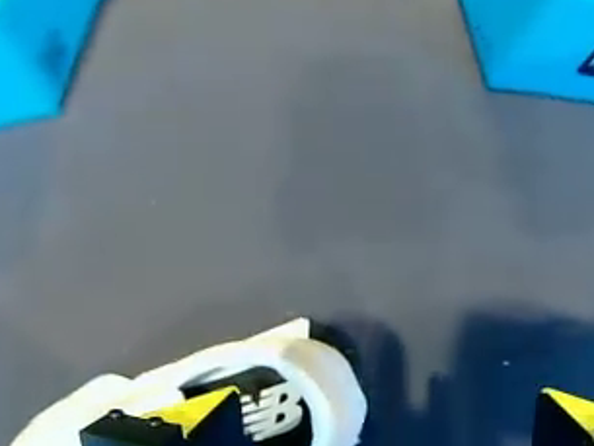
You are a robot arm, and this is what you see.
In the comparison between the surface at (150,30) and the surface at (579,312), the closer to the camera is the surface at (579,312).
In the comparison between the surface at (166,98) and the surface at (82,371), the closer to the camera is the surface at (82,371).
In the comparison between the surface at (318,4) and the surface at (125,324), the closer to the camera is the surface at (125,324).
